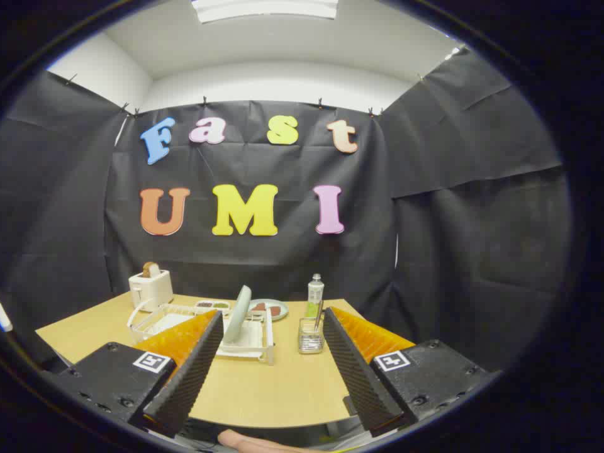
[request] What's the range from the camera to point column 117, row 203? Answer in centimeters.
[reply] That's 81.9 cm.
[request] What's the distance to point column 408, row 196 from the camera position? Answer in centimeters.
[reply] Somewhere near 104.4 cm.
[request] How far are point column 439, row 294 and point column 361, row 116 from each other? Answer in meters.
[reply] Somewhere around 1.334 m.
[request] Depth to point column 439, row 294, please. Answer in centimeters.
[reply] Estimated at 74.9 cm.
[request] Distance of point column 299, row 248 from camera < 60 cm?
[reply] no
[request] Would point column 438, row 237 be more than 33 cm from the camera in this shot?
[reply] yes
